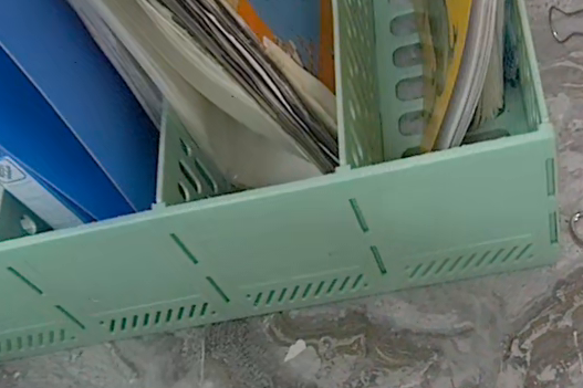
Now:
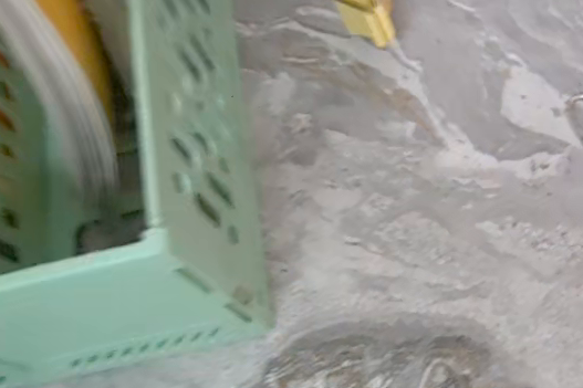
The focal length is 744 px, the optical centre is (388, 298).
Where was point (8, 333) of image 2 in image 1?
[406, 217]
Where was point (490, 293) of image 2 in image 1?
out of view
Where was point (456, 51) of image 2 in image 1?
out of view
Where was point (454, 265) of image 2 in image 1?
out of view
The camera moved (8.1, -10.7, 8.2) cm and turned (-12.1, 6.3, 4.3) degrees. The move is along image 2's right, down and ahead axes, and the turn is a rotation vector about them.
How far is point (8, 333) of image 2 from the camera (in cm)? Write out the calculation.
Match in image 1: (406, 217)
Lens distortion: small
With the camera's turn undone = (406, 217) rotated by (12.1, -6.3, -4.3) degrees = (310, 53)
Disparity in x = 310 − 8 = 302 px
Pixels from centre = 310 − 388 = -78 px
Depth = (focal length × move right − pixels from centre × move ahead) ÷ disparity = (744 × 8.1 − (-78) × 8.2) ÷ 302 = (6026.4 − (-639.6)) ÷ 302 = 6666 ÷ 302 = 22.1 cm
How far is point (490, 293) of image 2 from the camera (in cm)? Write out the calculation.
Match in image 1: out of view, so can't triangulate
Depth ≈ 25.7 cm
